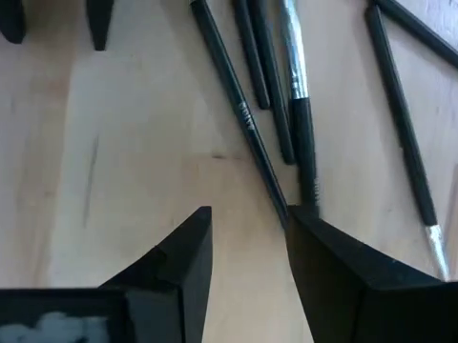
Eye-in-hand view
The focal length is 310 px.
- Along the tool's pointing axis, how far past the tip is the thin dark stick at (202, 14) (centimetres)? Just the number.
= 3.6
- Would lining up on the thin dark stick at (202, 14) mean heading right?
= No
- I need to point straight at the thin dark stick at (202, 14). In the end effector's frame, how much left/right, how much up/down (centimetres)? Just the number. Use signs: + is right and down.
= (-1.9, -7.0)
